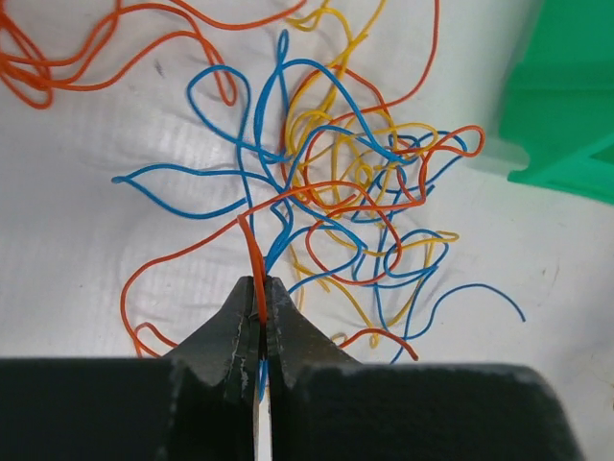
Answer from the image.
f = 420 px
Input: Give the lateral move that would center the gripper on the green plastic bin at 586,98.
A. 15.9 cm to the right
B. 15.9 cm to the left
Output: A
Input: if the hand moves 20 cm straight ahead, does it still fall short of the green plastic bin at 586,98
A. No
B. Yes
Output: A
